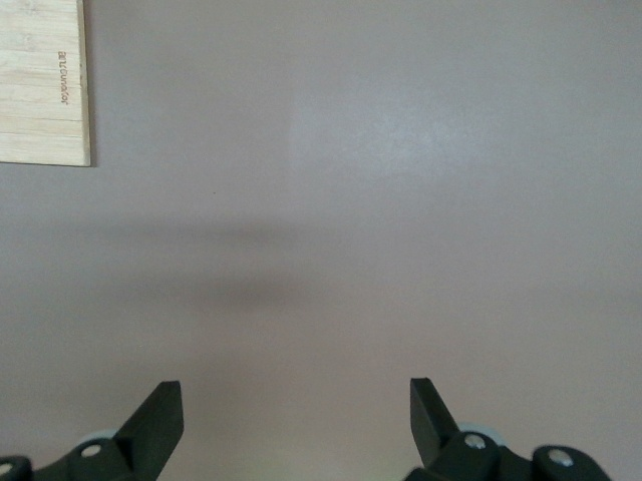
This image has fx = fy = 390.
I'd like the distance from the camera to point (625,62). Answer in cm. 54.2 centimeters from the camera.
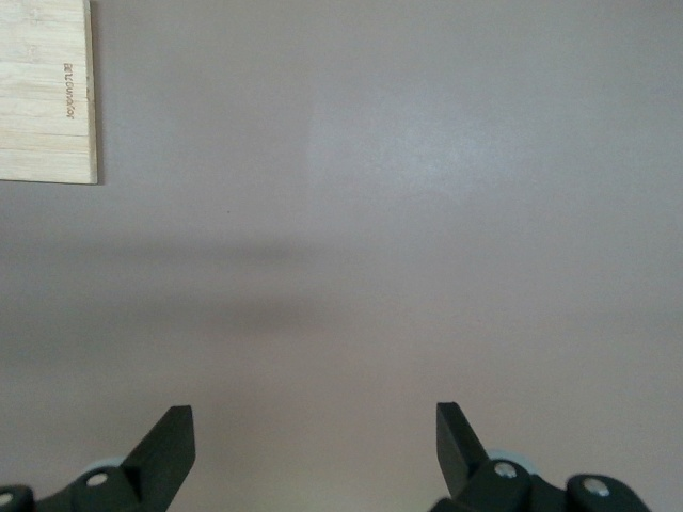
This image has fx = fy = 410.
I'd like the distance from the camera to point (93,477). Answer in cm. 10.0 centimeters from the camera.
